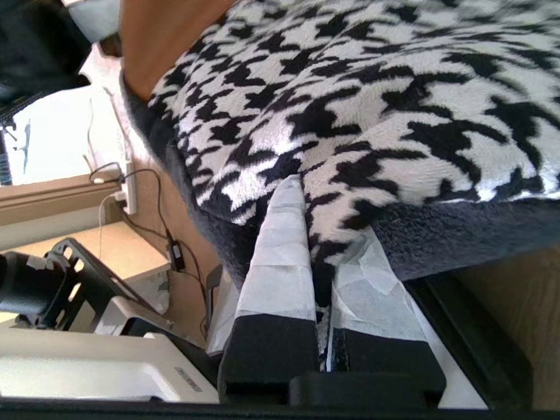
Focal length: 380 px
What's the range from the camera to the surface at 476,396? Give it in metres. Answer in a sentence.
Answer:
Along the camera's viewing axis, the surface at 476,396 is 0.346 metres out.
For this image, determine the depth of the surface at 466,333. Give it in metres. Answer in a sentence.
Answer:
The depth of the surface at 466,333 is 0.359 metres.
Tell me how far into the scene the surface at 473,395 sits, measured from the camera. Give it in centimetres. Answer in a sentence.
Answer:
The camera is separated from the surface at 473,395 by 34.9 centimetres.
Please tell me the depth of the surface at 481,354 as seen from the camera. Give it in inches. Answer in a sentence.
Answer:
The surface at 481,354 has a depth from the camera of 14.1 inches.
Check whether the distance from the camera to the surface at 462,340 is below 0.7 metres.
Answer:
yes
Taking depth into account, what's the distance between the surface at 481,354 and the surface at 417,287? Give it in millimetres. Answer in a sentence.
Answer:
As the crow flies, the surface at 481,354 to the surface at 417,287 is 86 millimetres.
